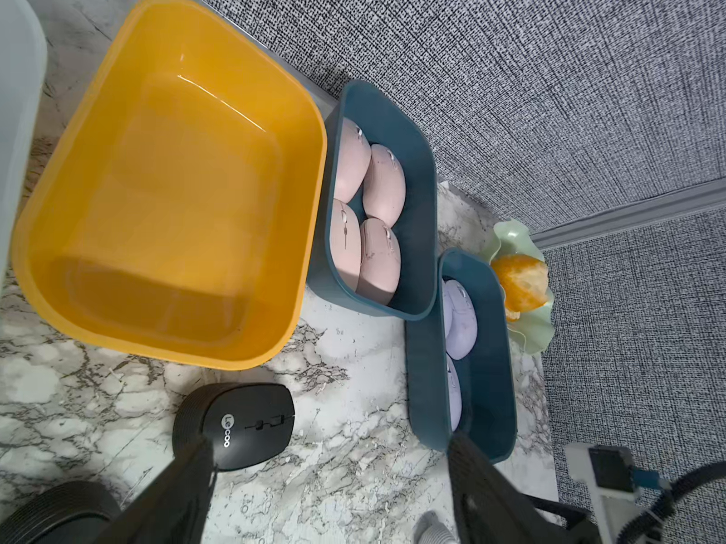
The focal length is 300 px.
**Question:** If I want the fingers aimed exactly at the yellow box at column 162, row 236, how do I shift them without going forward (millimeters)?
**Answer:** left: 127, up: 7

**Question:** How far forward of the tool tip is the black mouse at column 241, row 414, along the tool axis (millimeters)? Leave out the unit.
**Answer:** 94

**Question:** how far is the hand from the white mouse at column 462, row 335 at the finger tips
Measure in millimeters. Leave out the unit.
**Answer:** 364

**Question:** Is the yellow box still farther away than 280 millimeters along the line the tool tip is pointing? Answer yes or no.
**Answer:** No.

